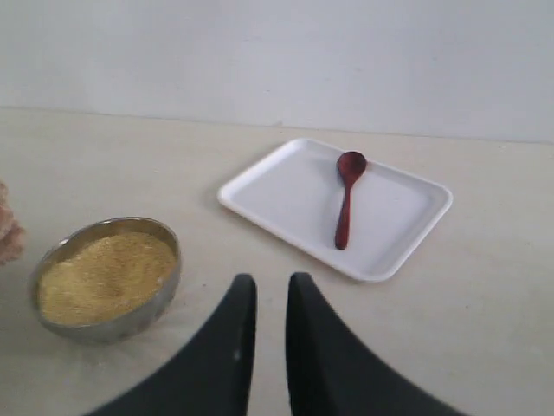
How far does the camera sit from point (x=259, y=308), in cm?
~43.6 centimetres

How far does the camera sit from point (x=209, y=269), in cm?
~48.6 centimetres

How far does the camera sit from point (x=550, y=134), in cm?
~61.8 centimetres

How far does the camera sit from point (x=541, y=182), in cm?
~56.3 centimetres

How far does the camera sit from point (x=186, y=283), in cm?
~47.0 centimetres

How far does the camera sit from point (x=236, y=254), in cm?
~50.1 centimetres

